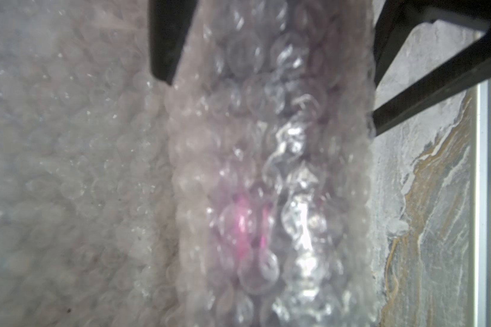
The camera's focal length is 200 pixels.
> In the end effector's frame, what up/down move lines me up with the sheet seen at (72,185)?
Up 47 millimeters
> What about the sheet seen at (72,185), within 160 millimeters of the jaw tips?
Yes
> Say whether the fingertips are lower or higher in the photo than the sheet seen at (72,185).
Lower
